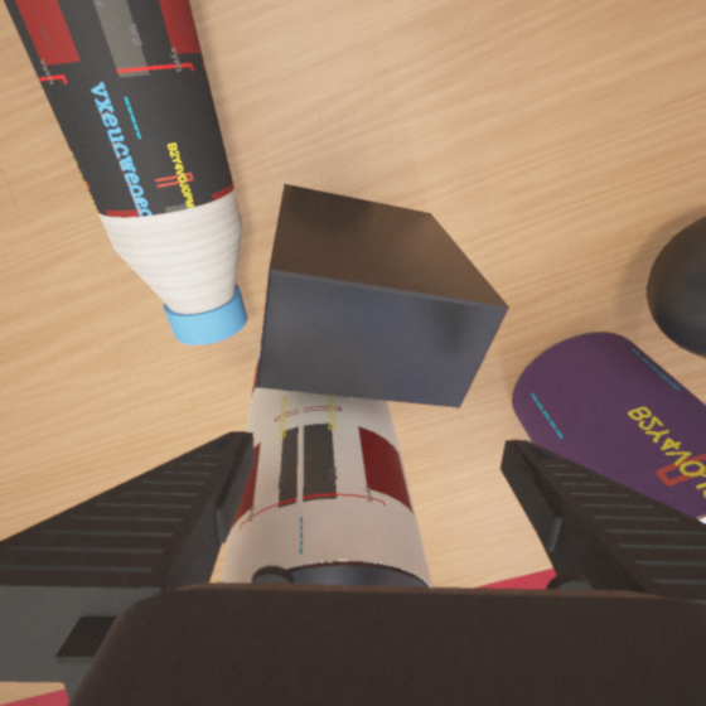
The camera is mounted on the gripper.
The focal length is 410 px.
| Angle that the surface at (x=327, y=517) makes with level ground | 90 degrees |
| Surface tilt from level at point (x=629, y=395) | 90 degrees |
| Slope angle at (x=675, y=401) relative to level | 90 degrees |
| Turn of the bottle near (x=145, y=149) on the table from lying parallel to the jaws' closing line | 83 degrees |
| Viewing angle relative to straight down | 36 degrees |
